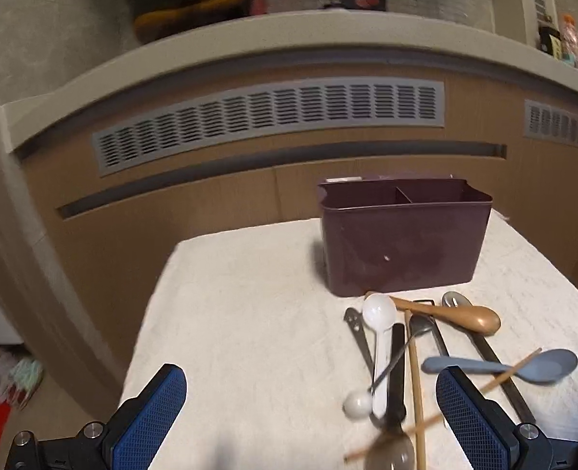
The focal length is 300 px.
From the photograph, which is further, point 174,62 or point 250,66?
point 250,66

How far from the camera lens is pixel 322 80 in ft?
1.319

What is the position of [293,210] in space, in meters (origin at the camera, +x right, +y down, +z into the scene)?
(0.007, -0.041, 0.499)

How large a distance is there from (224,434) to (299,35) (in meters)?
0.466

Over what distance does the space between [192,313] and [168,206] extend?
0.239 metres

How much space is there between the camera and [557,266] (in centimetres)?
58.3

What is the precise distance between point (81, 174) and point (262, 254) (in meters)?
0.374

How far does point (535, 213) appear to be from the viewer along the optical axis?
0.508 m

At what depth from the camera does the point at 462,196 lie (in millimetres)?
317

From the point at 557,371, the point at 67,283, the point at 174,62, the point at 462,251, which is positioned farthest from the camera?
the point at 67,283

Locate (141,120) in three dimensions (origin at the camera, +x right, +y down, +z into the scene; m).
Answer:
(-0.236, -0.190, 0.410)

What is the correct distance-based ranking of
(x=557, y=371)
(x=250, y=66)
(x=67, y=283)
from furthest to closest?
(x=67, y=283)
(x=250, y=66)
(x=557, y=371)

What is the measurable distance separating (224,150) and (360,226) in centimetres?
27.2

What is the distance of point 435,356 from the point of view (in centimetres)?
22.3

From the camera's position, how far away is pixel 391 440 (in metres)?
0.156

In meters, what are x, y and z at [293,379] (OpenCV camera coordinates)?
(0.003, 0.120, 0.227)

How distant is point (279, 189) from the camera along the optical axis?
1.581ft

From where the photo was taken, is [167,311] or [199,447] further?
[167,311]

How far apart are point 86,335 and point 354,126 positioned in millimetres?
714

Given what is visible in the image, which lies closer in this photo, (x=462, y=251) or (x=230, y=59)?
(x=462, y=251)

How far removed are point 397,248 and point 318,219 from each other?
0.215 m

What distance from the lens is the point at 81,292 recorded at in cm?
54.9

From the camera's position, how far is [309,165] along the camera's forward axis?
46.6cm
